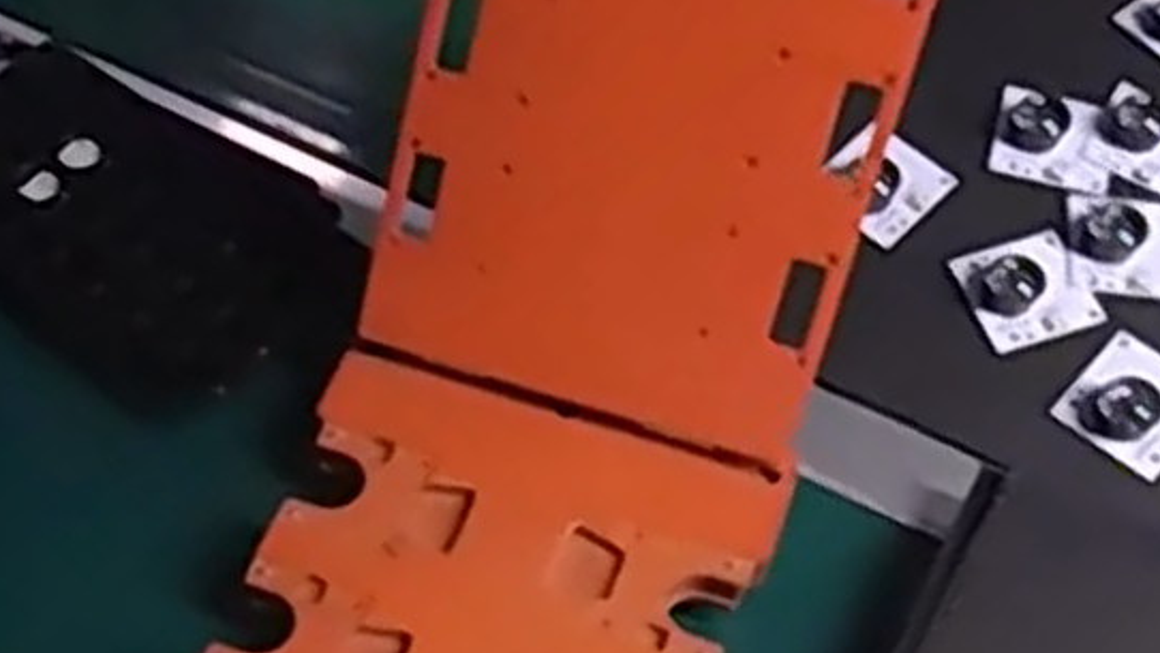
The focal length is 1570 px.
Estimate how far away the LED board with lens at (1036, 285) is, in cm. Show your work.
Endpoints: (950, 261), (1105, 322)
Real size: about 6.8 cm
Size in the image = sqrt((1105 - 950)^2 + (322 - 261)^2) = 167 px
Depth = focal length * real size / size in the image = 1570 * 6.8 / 167 = 63.9 cm
